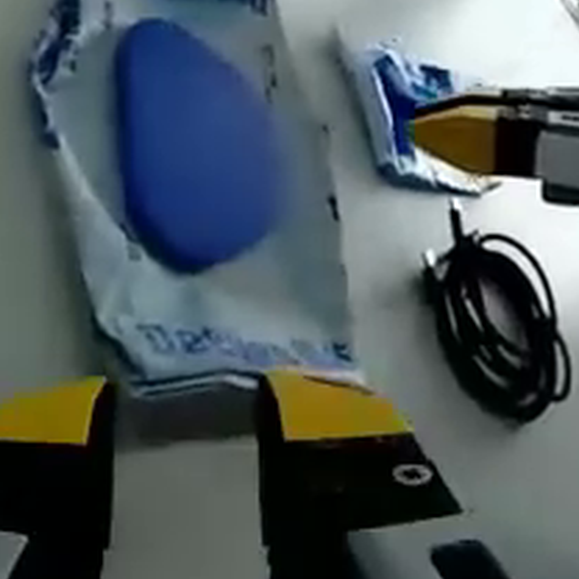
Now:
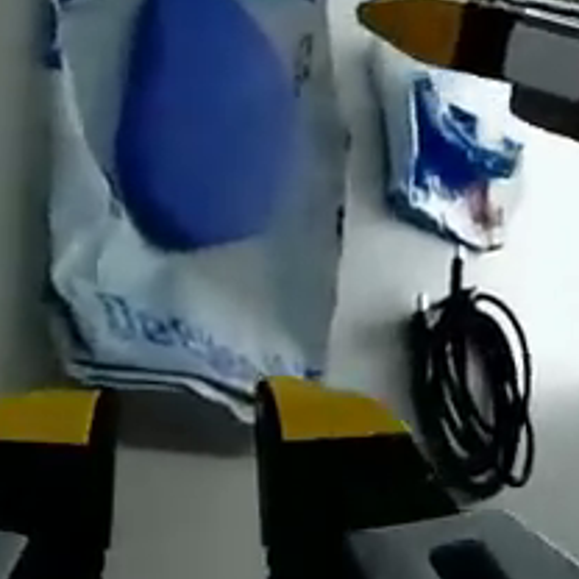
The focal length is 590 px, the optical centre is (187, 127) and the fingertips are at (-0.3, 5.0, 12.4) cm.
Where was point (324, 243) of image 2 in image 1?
[324, 232]
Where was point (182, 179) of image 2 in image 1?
[188, 213]
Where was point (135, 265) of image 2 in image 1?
[162, 293]
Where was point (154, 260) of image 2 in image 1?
[176, 284]
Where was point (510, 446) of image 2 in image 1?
[549, 364]
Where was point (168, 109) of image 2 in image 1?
[161, 155]
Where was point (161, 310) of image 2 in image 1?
[194, 325]
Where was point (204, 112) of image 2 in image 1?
[191, 148]
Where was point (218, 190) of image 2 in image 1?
[221, 213]
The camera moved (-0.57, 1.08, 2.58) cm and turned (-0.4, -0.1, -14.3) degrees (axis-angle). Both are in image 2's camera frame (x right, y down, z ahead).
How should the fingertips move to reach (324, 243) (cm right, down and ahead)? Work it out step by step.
Match in image 1: (324, 232)
Lens distortion: small
With the camera's turn undone = (324, 232) rotated by (0.4, 0.1, 14.3) degrees = (295, 258)
Shift in x = 295 - 324 = -29 px
Pixels from centre = 295 - 187 = 108 px
Depth = (focal length · move right - pixels from centre · move ahead) / shift = (590 · (-0.57) - 108 · 2.58) / (-29) = (-336.3 - 278.64) / (-29) = -614.94 / (-29) = 21.2 cm
Right of the camera ≈ 5.1 cm
Down from the camera ≈ 4.3 cm
From the fingertips = (right, down, depth) - fingertips = (5.1, 4.3, 21.2) - (-0.3, 5.0, 12.4) = (5.4, -0.7, 8.8) cm
Between the fingers? no
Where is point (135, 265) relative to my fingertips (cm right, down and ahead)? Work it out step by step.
Match in image 1: (162, 293)
Lens distortion: small
With the camera's turn undone = (162, 293) rotated by (0.4, 0.1, 14.3) degrees = (123, 277)
Shift in x = 123 - 135 = -12 px
Pixels from centre = 123 - 187 = -64 px
Depth = (focal length · move right - pixels from centre · move ahead) / shift = (590 · (-0.57) - (-64) · 2.58) / (-12) = (-336.3 - (-165.12)) / (-12) = -171.18 / (-12) = 14.3 cm
Right of the camera = (x - centre x) · depth / focal length = (135 - 187) · 14.3 / 590 = -1.3 cm
Down from the camera = (y - centre y) · depth / focal length = (265 - 127) · 14.3 / 590 = 3.3 cm
From the fingertips = (right, down, depth) - fingertips = (-1.3, 3.3, 14.3) - (-0.3, 5.0, 12.4) = (-1.0, -1.7, 1.9) cm
Between the fingers? no
